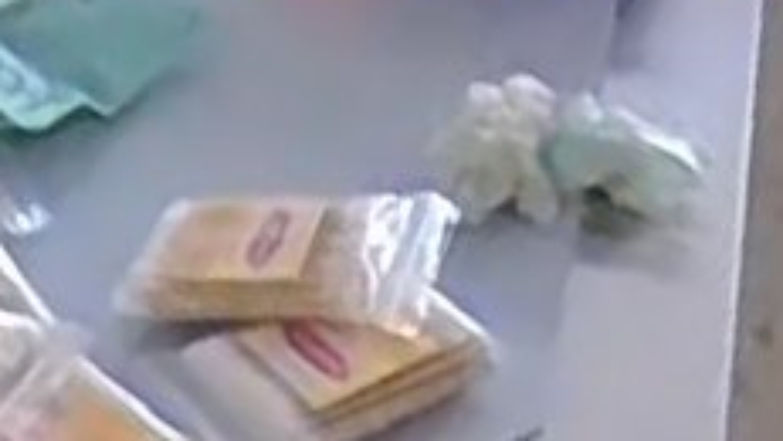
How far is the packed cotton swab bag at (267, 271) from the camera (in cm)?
63.4
